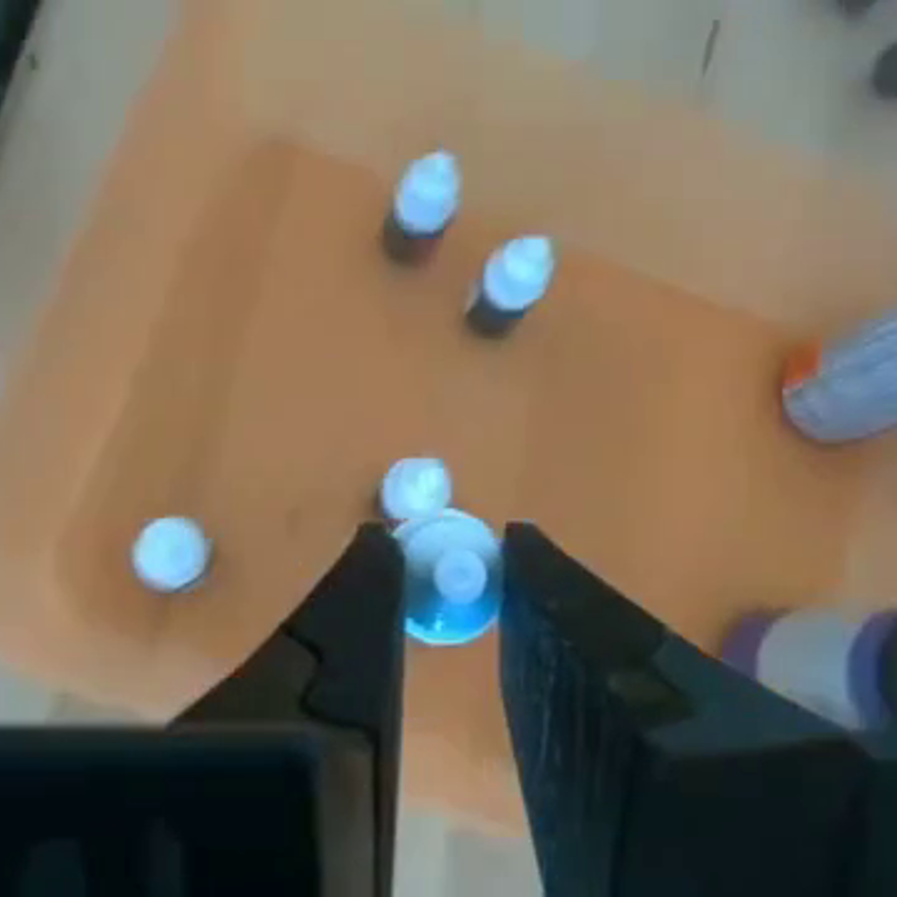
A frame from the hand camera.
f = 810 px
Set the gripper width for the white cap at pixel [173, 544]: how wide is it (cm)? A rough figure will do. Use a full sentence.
Width-wise, the white cap at pixel [173, 544] comes in at 2 centimetres.
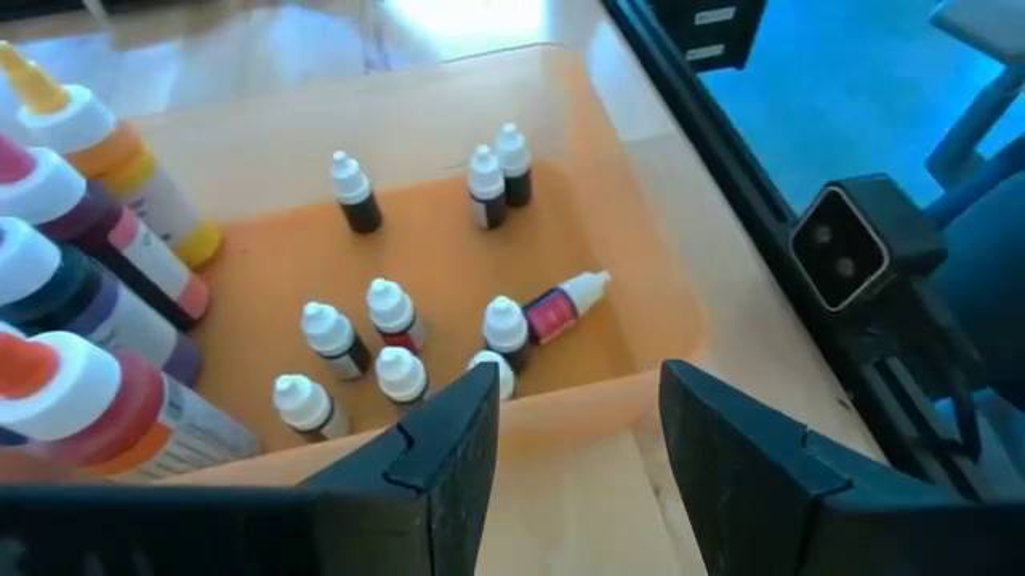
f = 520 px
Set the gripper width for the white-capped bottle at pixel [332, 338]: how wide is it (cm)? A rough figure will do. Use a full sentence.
Width-wise, the white-capped bottle at pixel [332, 338] comes in at 2 centimetres.
